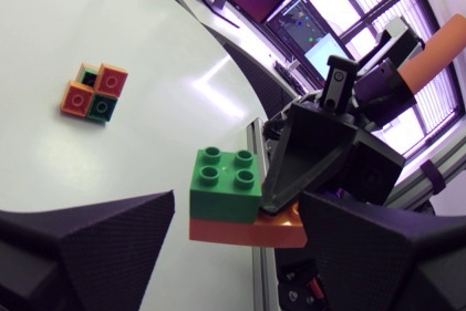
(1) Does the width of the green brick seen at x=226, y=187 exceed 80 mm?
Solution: nope
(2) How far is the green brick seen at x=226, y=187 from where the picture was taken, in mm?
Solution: 109 mm
